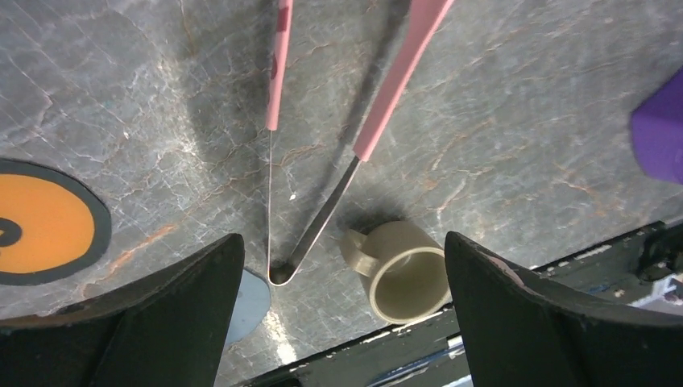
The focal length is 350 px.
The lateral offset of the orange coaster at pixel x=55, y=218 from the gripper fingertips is 171 millimetres to the left.
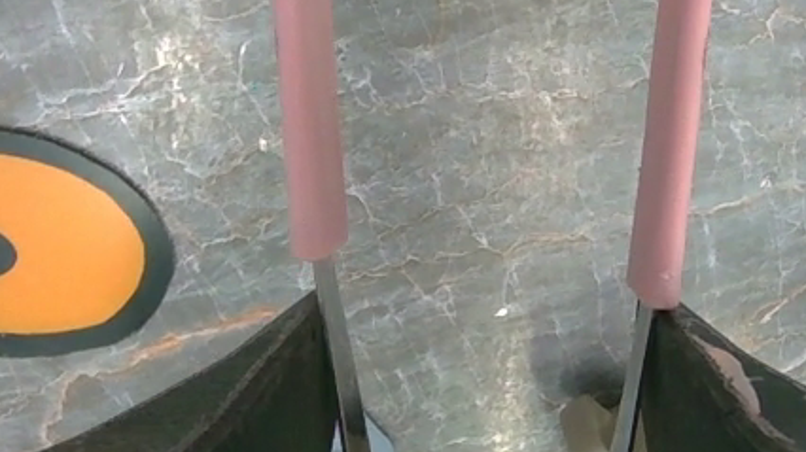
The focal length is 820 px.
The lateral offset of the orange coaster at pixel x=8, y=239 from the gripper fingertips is 146 millimetres to the left.
